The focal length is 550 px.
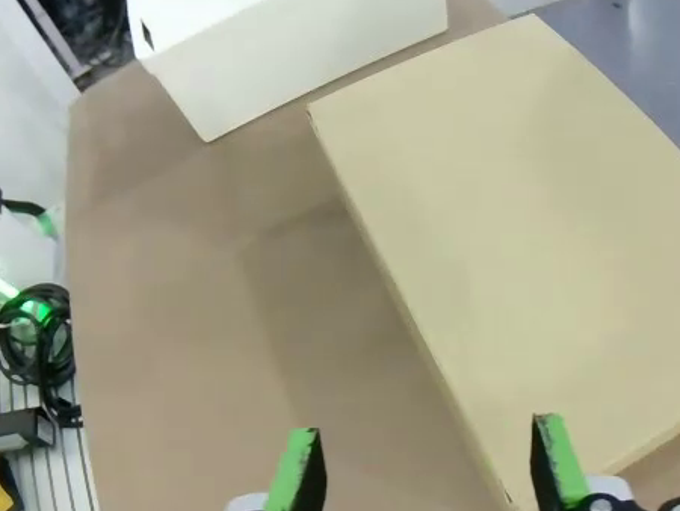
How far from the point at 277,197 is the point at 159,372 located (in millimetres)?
209

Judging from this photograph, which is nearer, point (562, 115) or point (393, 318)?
point (562, 115)

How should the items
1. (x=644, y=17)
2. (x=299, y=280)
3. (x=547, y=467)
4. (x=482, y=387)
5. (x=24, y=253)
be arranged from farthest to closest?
(x=644, y=17) > (x=24, y=253) > (x=299, y=280) > (x=482, y=387) > (x=547, y=467)

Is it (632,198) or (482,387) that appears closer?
(482,387)

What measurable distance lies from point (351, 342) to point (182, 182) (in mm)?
293

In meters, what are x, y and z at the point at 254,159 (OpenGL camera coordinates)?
(-0.095, 0.105, -0.593)

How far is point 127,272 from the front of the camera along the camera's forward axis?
1.834ft

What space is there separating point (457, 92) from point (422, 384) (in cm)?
22.5

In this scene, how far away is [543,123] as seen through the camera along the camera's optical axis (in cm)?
36.0

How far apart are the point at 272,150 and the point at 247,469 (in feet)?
1.107

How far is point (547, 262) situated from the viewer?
30.6cm

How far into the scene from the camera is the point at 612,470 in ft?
0.803

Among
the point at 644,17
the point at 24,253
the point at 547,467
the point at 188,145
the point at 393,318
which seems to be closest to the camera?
the point at 547,467

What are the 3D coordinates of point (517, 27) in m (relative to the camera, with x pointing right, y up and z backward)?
(0.147, 0.194, -0.419)

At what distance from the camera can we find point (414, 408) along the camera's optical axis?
0.404 meters

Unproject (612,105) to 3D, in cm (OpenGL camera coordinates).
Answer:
(19.5, 11.1, -35.3)

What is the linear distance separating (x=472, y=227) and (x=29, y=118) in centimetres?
187.1

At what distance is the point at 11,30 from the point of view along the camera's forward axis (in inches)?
58.32

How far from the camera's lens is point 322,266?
49.5cm

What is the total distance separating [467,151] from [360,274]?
16.0 cm

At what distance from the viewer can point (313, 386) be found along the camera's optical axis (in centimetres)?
43.6

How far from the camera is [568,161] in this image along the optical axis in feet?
1.107

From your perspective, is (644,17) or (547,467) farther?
(644,17)
